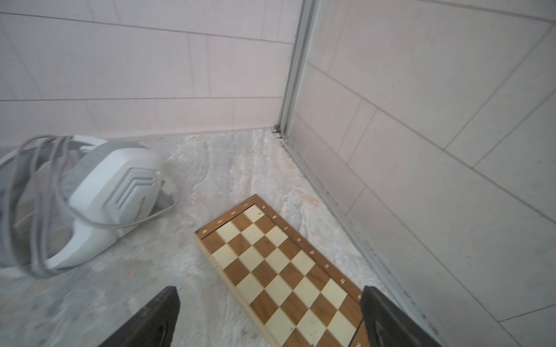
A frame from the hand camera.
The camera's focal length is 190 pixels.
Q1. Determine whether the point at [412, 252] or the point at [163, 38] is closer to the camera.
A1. Closer: the point at [412, 252]

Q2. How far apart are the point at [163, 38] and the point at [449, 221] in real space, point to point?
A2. 567 millimeters or so.

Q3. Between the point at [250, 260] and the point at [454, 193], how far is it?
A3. The distance is about 287 millimeters.

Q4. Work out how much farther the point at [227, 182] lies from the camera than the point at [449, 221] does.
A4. Just about 126 millimeters.

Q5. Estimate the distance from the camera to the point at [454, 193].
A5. About 262 millimeters from the camera.

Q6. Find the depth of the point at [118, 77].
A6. 395 millimeters.

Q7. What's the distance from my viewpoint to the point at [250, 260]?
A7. Its depth is about 264 millimeters.

